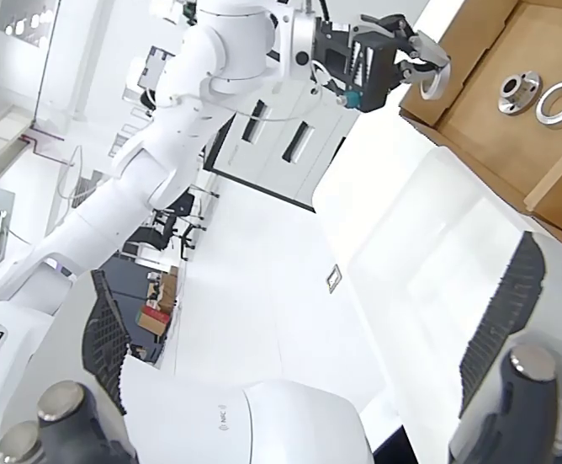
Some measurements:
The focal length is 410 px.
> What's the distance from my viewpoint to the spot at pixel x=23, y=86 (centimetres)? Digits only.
603.9
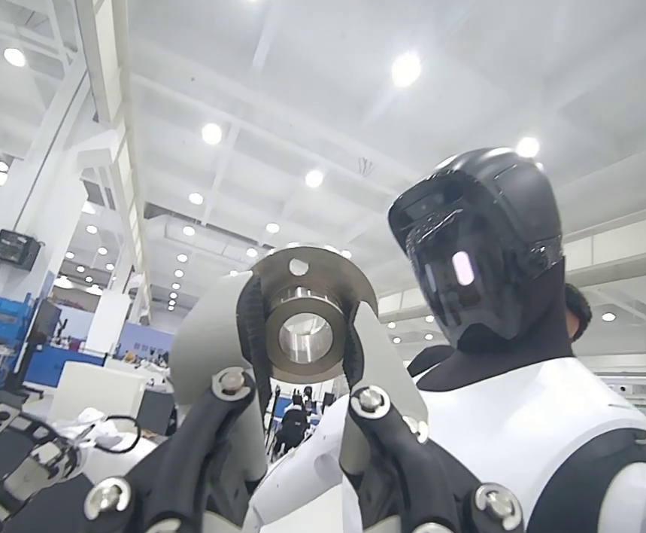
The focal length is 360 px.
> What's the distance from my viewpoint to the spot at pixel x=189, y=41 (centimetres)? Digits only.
561.4
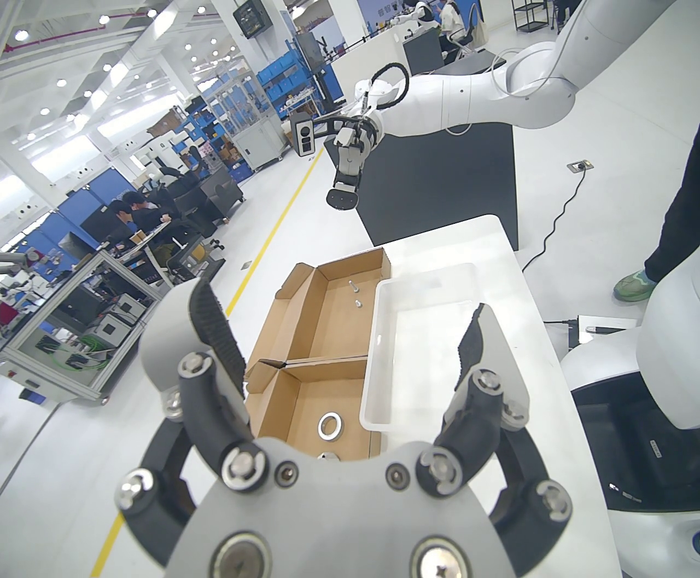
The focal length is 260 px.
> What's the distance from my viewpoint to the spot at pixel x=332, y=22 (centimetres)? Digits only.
540.2
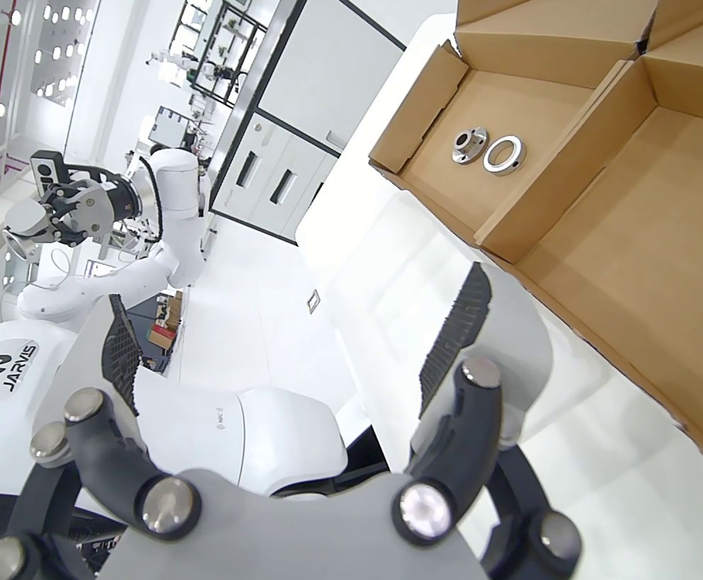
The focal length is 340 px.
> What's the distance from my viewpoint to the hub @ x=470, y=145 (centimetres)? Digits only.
50.7
